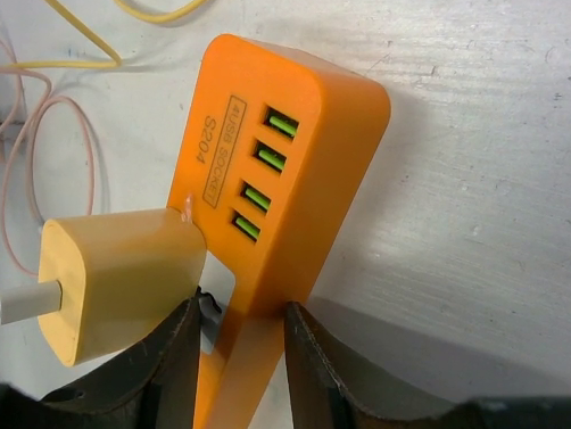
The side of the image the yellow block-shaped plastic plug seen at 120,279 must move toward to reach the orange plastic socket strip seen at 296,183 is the right.
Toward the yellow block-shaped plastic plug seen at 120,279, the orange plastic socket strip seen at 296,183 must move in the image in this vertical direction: down.
